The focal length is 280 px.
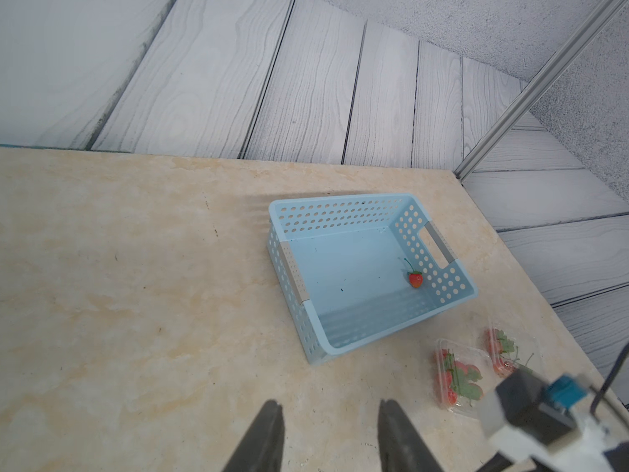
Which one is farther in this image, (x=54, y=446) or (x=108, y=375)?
(x=108, y=375)

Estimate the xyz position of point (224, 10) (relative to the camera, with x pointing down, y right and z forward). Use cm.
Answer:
(-28.2, -11.9, 38.7)

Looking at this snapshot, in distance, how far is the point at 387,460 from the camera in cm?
7.9

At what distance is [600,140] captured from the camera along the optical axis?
0.603 meters

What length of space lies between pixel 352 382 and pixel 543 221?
64.2 centimetres

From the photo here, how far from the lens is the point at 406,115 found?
63.7 centimetres

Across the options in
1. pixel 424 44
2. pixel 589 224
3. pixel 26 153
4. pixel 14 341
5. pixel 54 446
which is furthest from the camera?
pixel 589 224

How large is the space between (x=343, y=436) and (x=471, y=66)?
71.1cm

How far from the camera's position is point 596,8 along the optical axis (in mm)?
569

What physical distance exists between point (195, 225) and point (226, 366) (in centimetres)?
19.4

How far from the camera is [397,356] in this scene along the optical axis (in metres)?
0.410

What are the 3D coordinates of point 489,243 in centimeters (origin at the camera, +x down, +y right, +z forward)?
(1.8, 43.5, 68.5)

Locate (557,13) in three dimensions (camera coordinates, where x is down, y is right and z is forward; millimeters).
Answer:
(-424, 494, 573)

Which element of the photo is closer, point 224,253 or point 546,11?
point 224,253

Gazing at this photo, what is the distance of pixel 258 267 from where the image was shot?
411 millimetres

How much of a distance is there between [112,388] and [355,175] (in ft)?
1.747

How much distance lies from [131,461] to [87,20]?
44.7 cm

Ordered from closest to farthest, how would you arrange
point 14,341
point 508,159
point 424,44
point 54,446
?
point 54,446, point 14,341, point 424,44, point 508,159

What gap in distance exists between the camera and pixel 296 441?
1.001 ft

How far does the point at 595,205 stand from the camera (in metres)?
0.605

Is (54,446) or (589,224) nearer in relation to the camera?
(54,446)

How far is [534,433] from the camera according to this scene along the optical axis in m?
0.175

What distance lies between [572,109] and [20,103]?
100.9 centimetres
